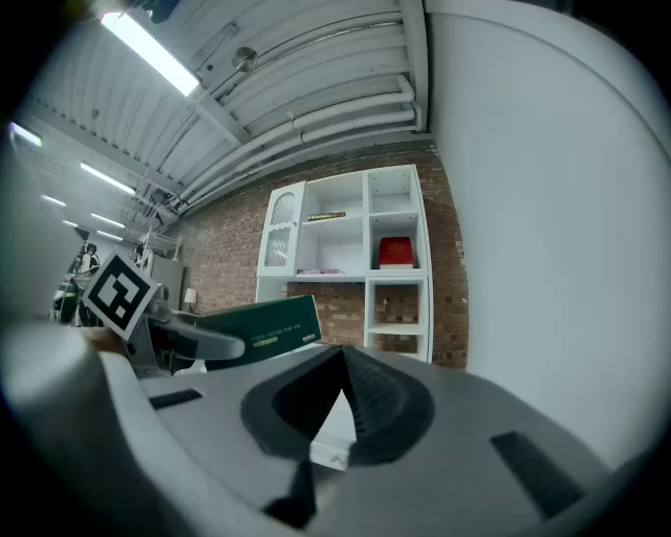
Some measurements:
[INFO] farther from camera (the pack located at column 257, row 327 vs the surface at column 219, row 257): The surface at column 219, row 257
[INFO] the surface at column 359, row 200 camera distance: 111.6 cm
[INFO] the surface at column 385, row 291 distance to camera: 100.3 cm
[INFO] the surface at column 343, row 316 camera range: 106.2 cm
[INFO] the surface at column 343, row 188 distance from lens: 104.1 cm
